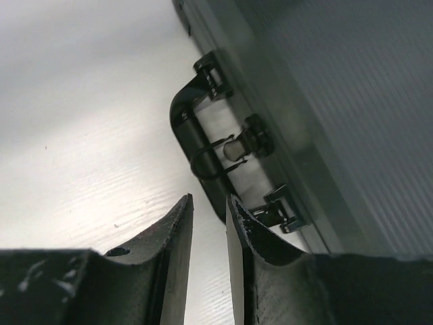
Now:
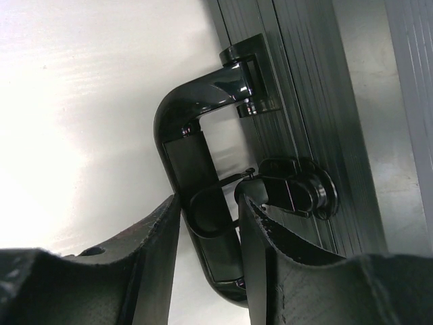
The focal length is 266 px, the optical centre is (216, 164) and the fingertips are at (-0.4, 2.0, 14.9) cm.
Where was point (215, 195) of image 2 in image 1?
[208, 153]
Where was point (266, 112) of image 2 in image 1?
[225, 94]
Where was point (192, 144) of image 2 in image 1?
[190, 125]
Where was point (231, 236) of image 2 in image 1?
[224, 179]
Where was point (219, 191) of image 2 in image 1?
[211, 150]
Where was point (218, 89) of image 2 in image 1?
[197, 87]
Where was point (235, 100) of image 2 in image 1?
[206, 91]
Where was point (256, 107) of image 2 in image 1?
[217, 92]
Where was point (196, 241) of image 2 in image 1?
[200, 182]
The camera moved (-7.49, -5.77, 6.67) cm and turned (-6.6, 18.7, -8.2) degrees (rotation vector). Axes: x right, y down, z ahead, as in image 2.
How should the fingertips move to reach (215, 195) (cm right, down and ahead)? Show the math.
Match in image 1: (208, 153)
Lens distortion: small
Without the rotation = (208, 153) rotated by (6.6, -18.7, 8.2) degrees = (121, 112)
Shift in x = 121 - 215 = -94 px
Pixels from centre = 121 - 216 = -95 px
Depth = (focal length * move right - pixels from centre * move ahead) / shift = (266 * (-7.49) - (-95) * 6.67) / (-94) = (-1992.34 - (-633.65)) / (-94) = -1358.69 / (-94) = 14.5 cm
Right of the camera = (x - centre x) * depth / focal length = (215 - 216) * 14.5 / 266 = -0.1 cm
Down from the camera = (y - centre y) * depth / focal length = (195 - 164) * 14.5 / 266 = 1.7 cm
From the fingertips = (right, down, depth) - fingertips = (-0.1, 1.7, 14.5) - (-0.4, 2.0, 14.9) = (0.3, -0.3, -0.4) cm
If I closed now, would that point be between the fingertips? yes
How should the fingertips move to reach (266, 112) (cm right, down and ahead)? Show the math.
Match in image 1: (225, 94)
Lens distortion: small
Without the rotation = (225, 94) rotated by (6.6, -18.7, 8.2) degrees = (148, 52)
Shift in x = 148 - 266 = -118 px
Pixels from centre = 148 - 216 = -68 px
Depth = (focal length * move right - pixels from centre * move ahead) / shift = (266 * (-7.49) - (-68) * 6.67) / (-118) = (-1992.34 - (-453.56)) / (-118) = -1538.78 / (-118) = 13.0 cm
Right of the camera = (x - centre x) * depth / focal length = (266 - 216) * 13.0 / 266 = 2.4 cm
Down from the camera = (y - centre y) * depth / focal length = (112 - 164) * 13.0 / 266 = -2.5 cm
From the fingertips = (right, down, depth) - fingertips = (2.4, -2.5, 13.0) - (-0.4, 2.0, 14.9) = (2.8, -4.5, -1.9) cm
If I closed now, would that point be between the fingertips? no
